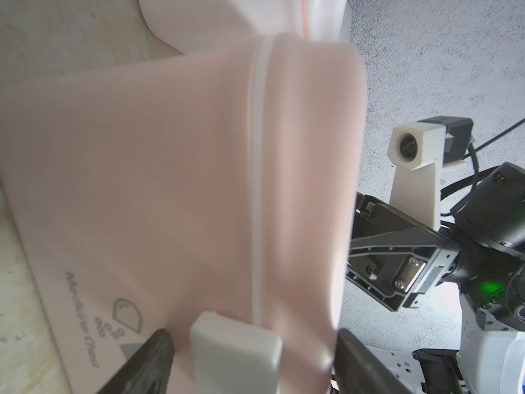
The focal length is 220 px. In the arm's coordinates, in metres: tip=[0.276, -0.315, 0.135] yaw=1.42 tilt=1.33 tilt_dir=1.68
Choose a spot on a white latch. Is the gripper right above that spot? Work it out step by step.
White latch: pixel (237, 347)
Spot straight below the gripper: (50, 293)
Gap right in the picture ≈ -0.023 m (measured parallel to the ground, though from here the point appears right of the landing spot)
Gap up in the picture ≈ 0.014 m (measured parallel to the ground, though from here the point appears below the landing spot)
Picture right, in the arm's axes = (cos(yaw), sin(yaw)) = (cos(1.42), sin(1.42)) = (0.150, 0.989)
Picture up, in the arm's axes = (-sin(yaw), cos(yaw)) = (-0.989, 0.150)
Move = gap right × picture right + gap up × picture up = -0.023 × (0.150, 0.989) + 0.014 × (-0.989, 0.150) = (-0.017, -0.021) m
Target = tip + move = (0.276, -0.315) + (-0.017, -0.021) = (0.259, -0.336) m
Length of the move = √((-0.017)² + (-0.021)²) = 0.027 m
Lined up (within 0.02 m)? 0.027 ≥ 0.02, so no
